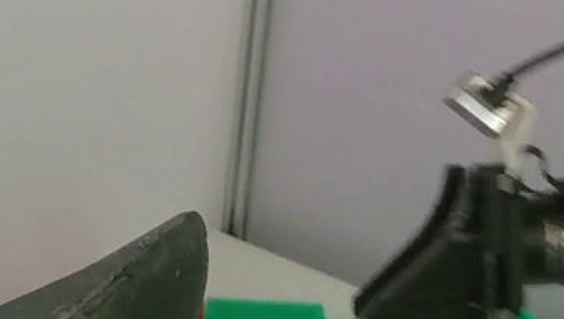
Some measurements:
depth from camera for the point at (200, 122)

I'd estimate 91.1 cm.

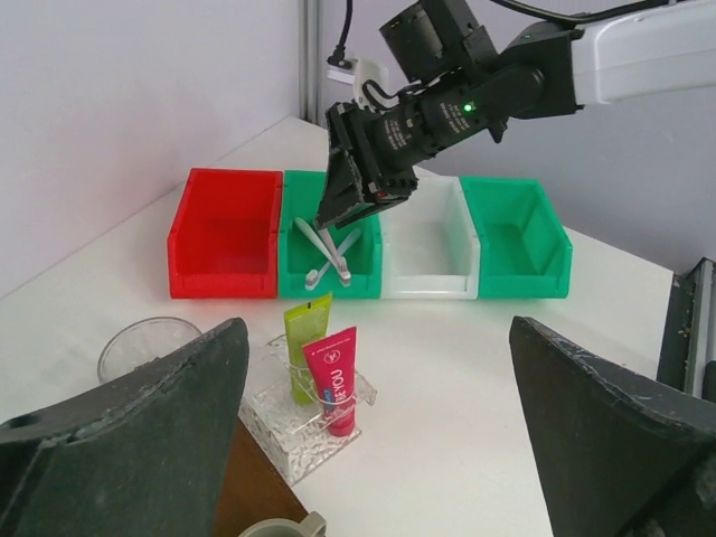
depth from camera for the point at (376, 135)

I'd estimate 44.2 cm.

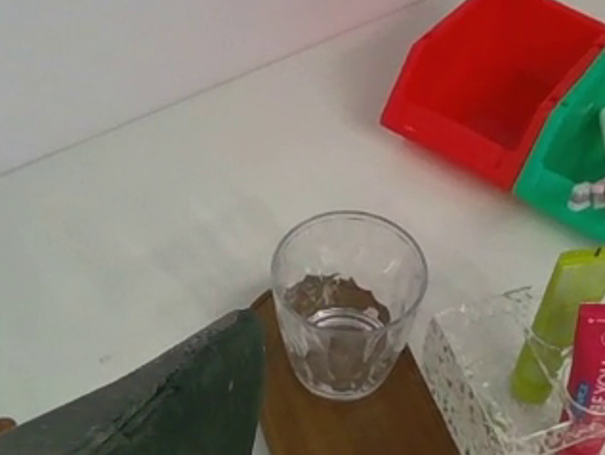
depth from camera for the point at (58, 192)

I'd estimate 63.6 cm.

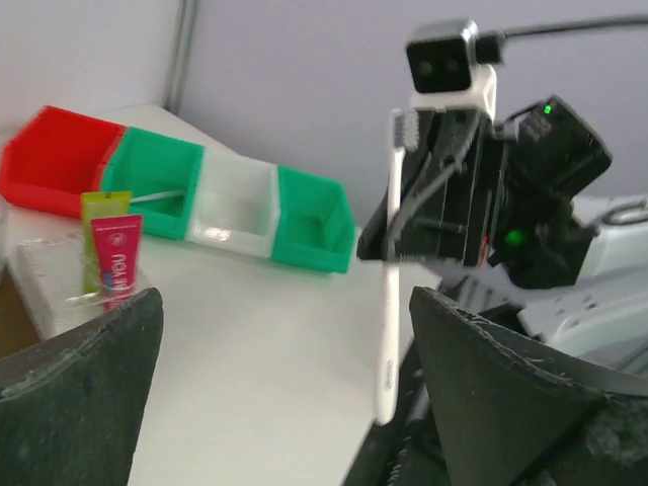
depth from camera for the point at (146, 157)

I'd estimate 67.6 cm.

